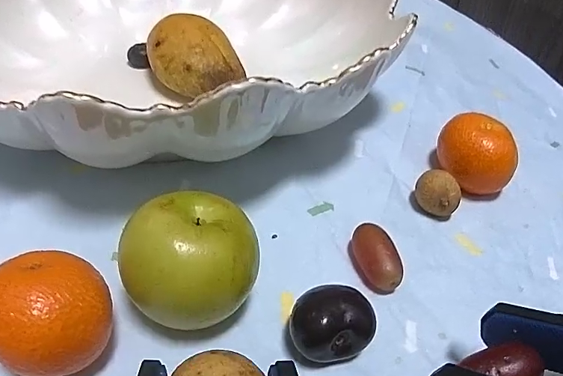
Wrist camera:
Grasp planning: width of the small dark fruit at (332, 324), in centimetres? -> ~3.0 centimetres
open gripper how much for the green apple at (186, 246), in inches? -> ~1.8 inches
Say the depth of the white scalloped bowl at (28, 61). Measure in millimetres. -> ~270 millimetres
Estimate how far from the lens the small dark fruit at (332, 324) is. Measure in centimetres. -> ~14.3 centimetres
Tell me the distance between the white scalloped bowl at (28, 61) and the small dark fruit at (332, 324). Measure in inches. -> ~10.1 inches
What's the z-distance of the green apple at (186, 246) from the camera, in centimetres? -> ~13.9 centimetres
